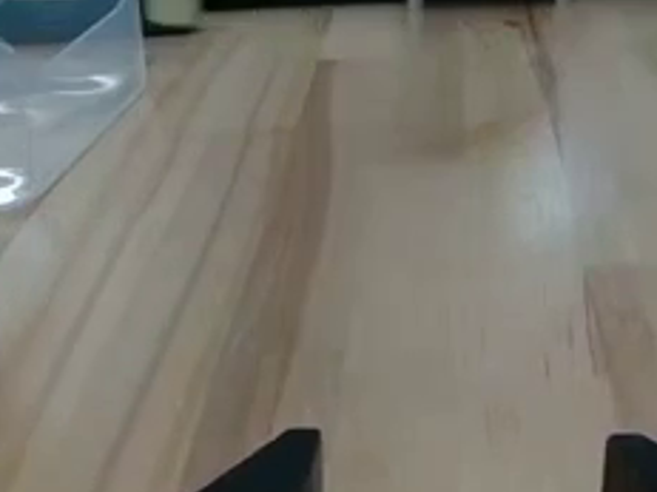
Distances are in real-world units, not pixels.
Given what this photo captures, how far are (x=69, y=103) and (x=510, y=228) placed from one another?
0.247 m

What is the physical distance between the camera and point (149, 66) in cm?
62.8

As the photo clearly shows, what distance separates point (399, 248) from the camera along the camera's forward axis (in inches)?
15.68

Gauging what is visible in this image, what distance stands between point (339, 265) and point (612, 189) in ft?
0.453

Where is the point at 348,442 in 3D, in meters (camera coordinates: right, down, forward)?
(0.007, 0.065, 0.301)

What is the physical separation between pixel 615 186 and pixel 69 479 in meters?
0.274

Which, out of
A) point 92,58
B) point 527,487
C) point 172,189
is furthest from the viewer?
point 92,58

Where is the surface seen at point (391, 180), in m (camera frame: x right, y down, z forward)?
(0.032, -0.031, 0.454)

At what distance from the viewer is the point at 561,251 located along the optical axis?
1.266ft

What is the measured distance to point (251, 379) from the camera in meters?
0.333

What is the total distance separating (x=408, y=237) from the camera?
407 millimetres

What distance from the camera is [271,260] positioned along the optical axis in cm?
40.1

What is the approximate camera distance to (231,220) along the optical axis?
1.426ft

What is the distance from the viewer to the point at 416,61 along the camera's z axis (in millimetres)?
591

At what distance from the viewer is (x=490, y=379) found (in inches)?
12.58

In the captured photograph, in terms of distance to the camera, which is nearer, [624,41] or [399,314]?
[399,314]

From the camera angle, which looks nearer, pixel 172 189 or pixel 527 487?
pixel 527 487

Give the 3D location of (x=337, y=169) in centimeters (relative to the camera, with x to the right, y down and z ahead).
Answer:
(0.5, -3.8, 46.9)

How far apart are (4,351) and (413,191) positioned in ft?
0.643

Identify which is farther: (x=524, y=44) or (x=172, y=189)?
(x=524, y=44)

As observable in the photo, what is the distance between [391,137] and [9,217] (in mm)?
196

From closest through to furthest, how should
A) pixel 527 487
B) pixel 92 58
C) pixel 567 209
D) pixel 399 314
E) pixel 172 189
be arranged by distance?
pixel 527 487
pixel 399 314
pixel 567 209
pixel 172 189
pixel 92 58

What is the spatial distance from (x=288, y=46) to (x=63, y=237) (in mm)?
258
